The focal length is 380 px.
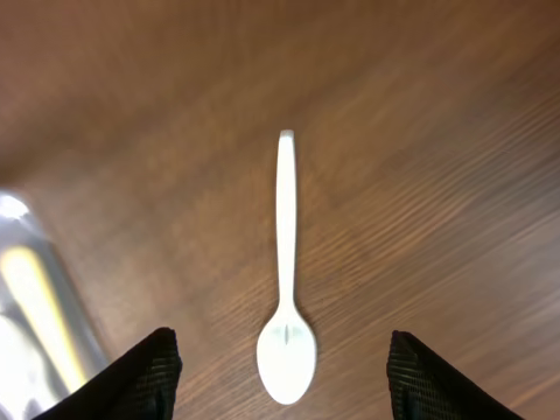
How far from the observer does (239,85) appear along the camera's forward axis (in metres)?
0.226

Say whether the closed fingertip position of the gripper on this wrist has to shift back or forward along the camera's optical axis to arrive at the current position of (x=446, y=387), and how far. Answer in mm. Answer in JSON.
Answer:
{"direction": "back", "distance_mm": 31}

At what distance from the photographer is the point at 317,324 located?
0.777 ft

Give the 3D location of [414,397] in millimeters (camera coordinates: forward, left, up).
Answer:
(76, -27, -38)

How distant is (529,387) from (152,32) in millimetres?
320

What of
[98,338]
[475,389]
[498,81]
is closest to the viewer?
[475,389]

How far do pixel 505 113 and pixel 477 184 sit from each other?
45mm

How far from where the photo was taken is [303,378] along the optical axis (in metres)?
0.239

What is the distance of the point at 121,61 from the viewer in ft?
0.744

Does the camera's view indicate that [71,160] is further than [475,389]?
Yes

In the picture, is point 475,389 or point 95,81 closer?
point 475,389

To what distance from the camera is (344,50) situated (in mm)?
222

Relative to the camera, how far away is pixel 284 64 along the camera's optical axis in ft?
0.734

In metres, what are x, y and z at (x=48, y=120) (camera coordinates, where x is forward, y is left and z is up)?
(0.232, 0.142, 0.055)

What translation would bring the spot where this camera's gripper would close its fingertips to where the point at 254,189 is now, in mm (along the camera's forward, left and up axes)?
(136, 16, 47)

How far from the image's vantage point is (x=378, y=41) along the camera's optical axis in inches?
8.68

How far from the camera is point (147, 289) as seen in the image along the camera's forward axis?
0.239 meters

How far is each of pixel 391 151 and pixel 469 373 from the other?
14.9cm

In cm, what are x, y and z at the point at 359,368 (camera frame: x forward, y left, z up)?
(23.8, -5.0, -10.0)

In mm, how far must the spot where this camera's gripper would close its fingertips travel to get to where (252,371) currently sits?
163

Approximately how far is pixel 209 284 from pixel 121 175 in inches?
3.39

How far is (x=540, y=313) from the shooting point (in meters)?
0.231

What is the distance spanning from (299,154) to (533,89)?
0.143 meters

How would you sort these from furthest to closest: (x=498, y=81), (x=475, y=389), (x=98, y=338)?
1. (x=98, y=338)
2. (x=498, y=81)
3. (x=475, y=389)

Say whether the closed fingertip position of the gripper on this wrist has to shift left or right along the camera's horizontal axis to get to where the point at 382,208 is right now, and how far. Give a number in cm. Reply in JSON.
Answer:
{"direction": "right", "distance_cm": 6.1}

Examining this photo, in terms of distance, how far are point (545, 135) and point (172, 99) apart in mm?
224
